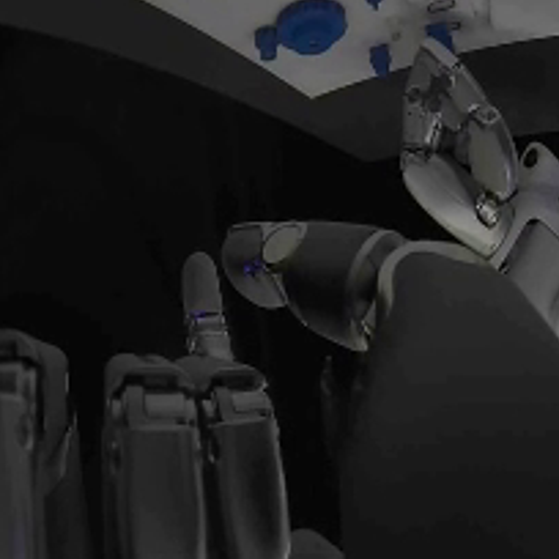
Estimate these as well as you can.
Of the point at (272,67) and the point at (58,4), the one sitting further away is the point at (272,67).
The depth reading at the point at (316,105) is 49.5 cm.
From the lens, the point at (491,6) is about 25.7 cm away.
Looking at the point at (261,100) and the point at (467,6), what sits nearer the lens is the point at (467,6).
